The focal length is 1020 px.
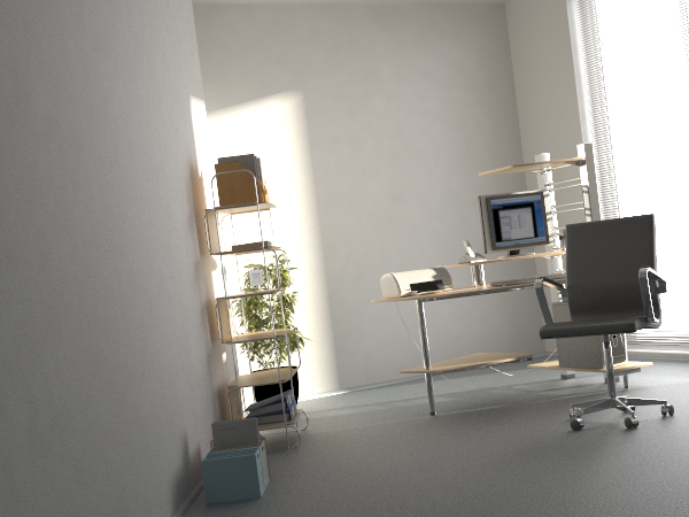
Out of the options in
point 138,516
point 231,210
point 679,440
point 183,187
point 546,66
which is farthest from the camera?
point 546,66

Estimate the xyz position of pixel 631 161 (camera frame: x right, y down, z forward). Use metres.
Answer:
(2.17, -0.73, 7.71)

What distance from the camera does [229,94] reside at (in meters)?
7.56

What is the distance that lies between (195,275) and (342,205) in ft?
8.38

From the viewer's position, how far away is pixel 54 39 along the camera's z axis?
11.4ft

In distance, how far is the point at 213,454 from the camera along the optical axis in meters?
4.68

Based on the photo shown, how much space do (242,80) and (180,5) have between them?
146 cm

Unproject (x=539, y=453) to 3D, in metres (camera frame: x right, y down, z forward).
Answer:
(0.90, 0.90, 4.68)

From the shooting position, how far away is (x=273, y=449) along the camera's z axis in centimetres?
565

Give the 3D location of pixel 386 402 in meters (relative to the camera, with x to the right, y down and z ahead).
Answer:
(0.29, 0.99, 6.96)

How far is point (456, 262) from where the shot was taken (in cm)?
830

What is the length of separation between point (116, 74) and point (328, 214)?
3674mm

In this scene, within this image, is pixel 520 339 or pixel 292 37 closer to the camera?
pixel 292 37

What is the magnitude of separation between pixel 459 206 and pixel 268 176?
5.50ft

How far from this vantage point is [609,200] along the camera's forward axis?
26.0 feet

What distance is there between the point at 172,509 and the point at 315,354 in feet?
11.5

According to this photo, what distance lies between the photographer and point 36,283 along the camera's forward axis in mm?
2958

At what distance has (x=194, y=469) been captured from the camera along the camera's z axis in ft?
15.9

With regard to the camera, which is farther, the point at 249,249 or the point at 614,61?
the point at 614,61

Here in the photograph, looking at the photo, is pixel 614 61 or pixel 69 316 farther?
pixel 614 61

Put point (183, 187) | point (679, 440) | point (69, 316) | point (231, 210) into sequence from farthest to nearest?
point (231, 210) > point (183, 187) > point (679, 440) > point (69, 316)

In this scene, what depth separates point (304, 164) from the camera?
7786mm

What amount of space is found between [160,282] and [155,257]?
0.37ft
